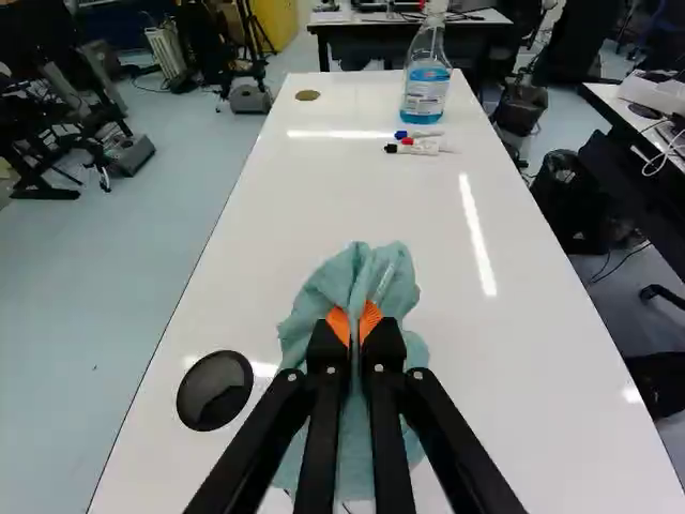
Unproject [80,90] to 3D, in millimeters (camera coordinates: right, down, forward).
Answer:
(-2446, -1598, 2185)

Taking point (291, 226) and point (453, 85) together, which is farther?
point (453, 85)

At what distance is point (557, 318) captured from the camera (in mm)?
347

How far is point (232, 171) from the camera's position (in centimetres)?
187.5

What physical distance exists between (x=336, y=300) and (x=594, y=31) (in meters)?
3.718

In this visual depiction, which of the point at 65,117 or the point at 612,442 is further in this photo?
the point at 65,117

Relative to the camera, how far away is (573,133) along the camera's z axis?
2.093 meters

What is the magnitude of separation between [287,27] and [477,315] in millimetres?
4843

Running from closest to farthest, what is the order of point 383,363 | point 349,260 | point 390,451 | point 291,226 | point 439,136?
point 390,451 < point 383,363 < point 349,260 < point 291,226 < point 439,136

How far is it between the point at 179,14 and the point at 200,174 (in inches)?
71.41

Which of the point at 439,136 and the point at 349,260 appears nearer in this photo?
the point at 349,260

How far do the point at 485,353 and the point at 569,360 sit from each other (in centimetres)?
10.4

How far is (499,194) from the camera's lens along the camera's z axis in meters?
0.498

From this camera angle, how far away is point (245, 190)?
0.523 m

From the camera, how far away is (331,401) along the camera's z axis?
0.111 meters

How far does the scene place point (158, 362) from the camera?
328 mm

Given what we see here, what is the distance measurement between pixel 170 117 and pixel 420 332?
319.0 centimetres

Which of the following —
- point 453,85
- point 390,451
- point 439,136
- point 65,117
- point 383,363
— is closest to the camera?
point 390,451

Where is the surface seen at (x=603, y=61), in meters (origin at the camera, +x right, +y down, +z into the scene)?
(2.998, -2.469, 2.896)

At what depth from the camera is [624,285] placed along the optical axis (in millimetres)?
1253

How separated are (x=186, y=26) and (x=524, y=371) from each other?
3661 mm

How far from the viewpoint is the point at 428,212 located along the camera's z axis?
1.549 feet

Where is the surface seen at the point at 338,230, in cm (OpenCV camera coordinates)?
(-2.4, -6.5, 45.0)
